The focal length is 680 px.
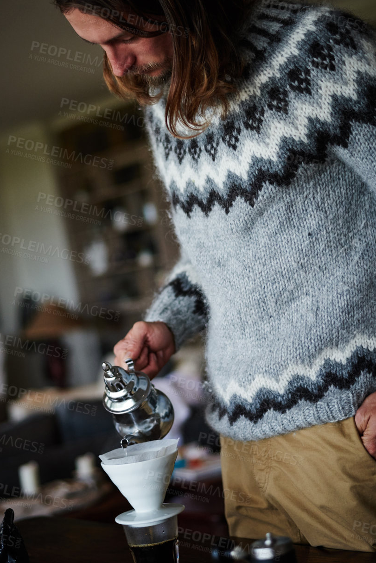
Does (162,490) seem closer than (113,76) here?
Yes

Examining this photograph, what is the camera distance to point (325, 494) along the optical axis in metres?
0.94

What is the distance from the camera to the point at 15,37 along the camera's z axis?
433cm

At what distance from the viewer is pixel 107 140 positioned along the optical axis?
6433 mm

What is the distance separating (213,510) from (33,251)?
5104 millimetres

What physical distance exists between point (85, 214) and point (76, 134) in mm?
806

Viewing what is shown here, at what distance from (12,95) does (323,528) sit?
516 centimetres

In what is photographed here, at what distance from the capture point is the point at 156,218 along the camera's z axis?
608 cm

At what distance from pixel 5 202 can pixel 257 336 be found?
6461 millimetres

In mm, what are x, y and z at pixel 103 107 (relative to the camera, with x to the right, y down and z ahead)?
(-797, -1647, 6324)

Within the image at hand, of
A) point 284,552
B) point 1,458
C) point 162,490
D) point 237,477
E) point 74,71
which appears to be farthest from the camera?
point 74,71

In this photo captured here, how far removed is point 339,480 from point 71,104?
18.6 feet

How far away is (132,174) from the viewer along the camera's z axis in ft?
20.5

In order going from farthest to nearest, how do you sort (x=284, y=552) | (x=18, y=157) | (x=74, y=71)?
(x=18, y=157) > (x=74, y=71) > (x=284, y=552)

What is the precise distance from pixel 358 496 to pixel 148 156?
498cm

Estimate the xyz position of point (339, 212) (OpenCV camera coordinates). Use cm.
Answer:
(21, -10, 95)

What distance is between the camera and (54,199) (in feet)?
22.2

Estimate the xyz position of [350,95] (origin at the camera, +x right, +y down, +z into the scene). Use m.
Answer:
(0.21, -0.24, 0.88)

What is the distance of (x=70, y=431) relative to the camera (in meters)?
3.08

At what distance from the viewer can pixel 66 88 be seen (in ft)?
18.4

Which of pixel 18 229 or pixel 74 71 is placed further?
pixel 18 229

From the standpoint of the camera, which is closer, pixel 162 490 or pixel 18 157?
pixel 162 490

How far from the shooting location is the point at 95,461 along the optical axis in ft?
9.43
